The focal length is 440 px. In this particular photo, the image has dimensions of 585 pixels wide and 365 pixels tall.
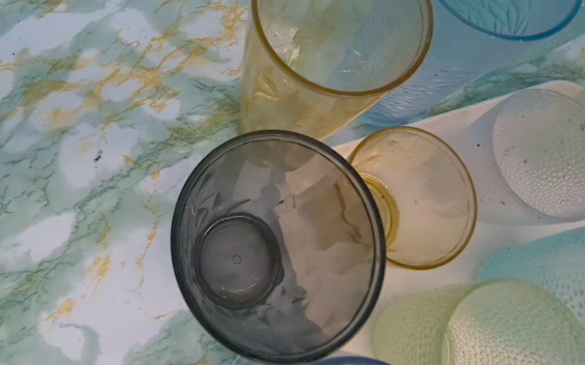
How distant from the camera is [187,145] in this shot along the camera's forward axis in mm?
314

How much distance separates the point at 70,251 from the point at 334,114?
19.5 cm

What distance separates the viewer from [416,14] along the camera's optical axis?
0.22 meters

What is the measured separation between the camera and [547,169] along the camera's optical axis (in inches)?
11.03

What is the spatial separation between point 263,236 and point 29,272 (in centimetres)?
15.8

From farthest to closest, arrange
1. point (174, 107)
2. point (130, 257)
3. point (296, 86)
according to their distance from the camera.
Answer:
point (174, 107)
point (130, 257)
point (296, 86)

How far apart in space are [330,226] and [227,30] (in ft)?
0.63

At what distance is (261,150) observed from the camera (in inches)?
7.54

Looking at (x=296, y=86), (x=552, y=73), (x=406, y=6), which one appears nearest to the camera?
(x=296, y=86)

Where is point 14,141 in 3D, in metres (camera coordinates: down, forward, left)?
(-0.027, 0.281, 0.198)

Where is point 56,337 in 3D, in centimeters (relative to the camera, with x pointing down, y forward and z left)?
(9.3, 26.7, 15.1)

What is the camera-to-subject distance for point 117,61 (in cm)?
31.2

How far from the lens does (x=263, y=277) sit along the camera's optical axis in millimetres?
300

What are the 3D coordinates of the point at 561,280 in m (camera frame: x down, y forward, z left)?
(0.045, 0.260, -0.131)

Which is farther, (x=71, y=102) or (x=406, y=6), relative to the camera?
(x=71, y=102)

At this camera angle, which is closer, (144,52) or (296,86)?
(296,86)

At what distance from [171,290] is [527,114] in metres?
0.24

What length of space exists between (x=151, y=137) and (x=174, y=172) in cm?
3.0

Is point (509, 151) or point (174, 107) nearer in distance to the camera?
point (509, 151)

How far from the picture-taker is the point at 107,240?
0.29 meters

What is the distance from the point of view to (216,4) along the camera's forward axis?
0.34m

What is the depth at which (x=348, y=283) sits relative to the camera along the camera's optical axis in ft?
0.65

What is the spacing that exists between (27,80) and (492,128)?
309mm
